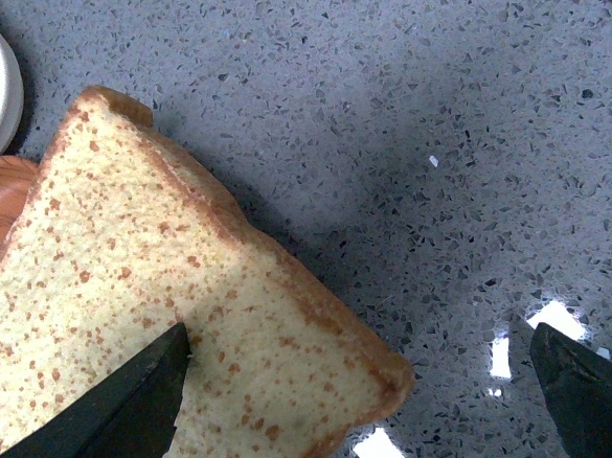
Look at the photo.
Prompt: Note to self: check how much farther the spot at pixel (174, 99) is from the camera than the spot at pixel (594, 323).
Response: ~4.4 cm

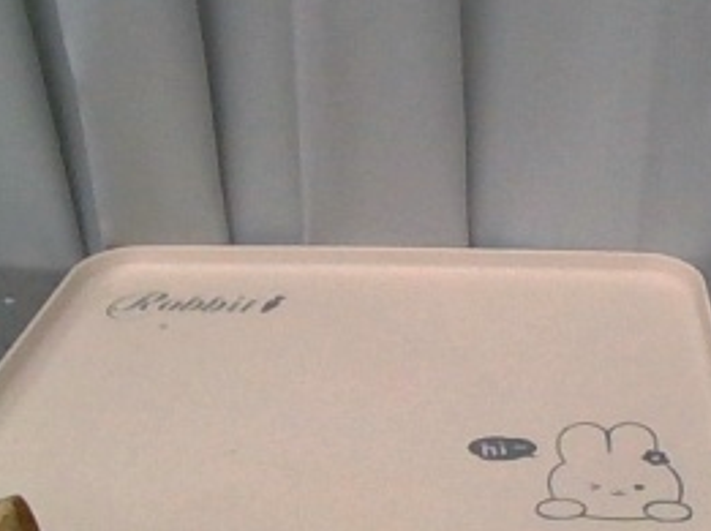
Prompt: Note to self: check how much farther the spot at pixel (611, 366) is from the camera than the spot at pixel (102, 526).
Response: ~8.1 cm

